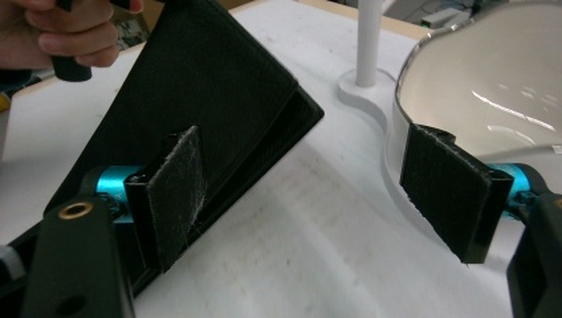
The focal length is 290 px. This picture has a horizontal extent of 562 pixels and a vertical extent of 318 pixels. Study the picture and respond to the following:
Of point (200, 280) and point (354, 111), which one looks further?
point (354, 111)

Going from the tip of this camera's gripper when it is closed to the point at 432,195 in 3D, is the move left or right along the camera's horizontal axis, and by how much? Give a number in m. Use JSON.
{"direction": "right", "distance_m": 0.041}

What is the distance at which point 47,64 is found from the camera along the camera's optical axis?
0.22m

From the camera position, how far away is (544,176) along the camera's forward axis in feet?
0.39

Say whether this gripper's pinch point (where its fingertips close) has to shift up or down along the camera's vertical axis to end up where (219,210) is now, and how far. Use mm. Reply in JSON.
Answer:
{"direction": "down", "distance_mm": 22}

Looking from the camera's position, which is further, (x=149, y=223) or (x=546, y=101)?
(x=546, y=101)

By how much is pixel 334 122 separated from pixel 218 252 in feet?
0.53

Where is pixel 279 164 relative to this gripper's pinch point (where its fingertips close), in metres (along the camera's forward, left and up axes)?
(0.140, 0.010, 0.004)

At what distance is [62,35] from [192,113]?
11.1cm

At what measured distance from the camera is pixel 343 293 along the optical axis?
6.64 inches

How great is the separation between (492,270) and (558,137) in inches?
3.78

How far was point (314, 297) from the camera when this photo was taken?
170mm

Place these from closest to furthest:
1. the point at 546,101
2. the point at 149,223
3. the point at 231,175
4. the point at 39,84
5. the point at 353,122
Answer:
the point at 149,223 → the point at 231,175 → the point at 546,101 → the point at 353,122 → the point at 39,84

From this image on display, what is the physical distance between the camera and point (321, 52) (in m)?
0.39

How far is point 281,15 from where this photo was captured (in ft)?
1.72

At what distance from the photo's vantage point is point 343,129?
0.892ft

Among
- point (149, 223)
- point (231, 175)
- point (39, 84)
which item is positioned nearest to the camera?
point (149, 223)

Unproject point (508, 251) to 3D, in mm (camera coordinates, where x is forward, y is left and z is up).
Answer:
(157, -126, -50)

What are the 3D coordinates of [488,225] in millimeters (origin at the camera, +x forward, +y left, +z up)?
(75, -55, -17)

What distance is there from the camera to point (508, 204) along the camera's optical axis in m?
0.07

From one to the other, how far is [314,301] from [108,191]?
5.28 inches

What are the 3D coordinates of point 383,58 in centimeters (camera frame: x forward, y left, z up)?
(35.0, -12.7, 12.3)

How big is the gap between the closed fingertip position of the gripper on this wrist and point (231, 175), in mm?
59

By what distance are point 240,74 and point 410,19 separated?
6.953ft

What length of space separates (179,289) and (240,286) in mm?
41

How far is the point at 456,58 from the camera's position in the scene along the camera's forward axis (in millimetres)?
207
